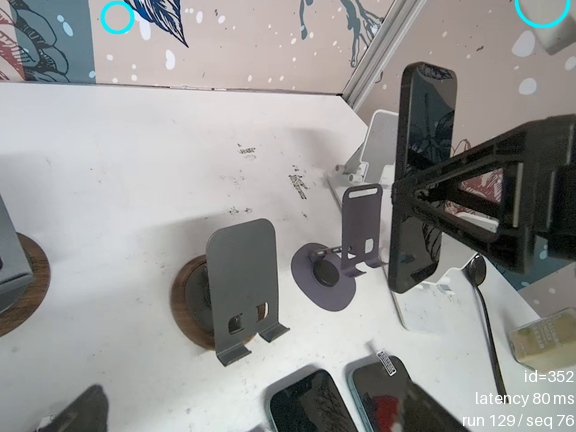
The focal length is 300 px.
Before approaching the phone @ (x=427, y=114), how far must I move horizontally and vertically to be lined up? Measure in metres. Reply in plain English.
To face the phone @ (x=427, y=114) head-on, the hand should translate 0.120 metres right and 0.058 metres up.

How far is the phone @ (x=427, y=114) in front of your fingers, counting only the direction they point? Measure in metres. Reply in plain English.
The along-axis distance from the fingertips to the phone @ (x=427, y=114) works out to 0.148 metres.

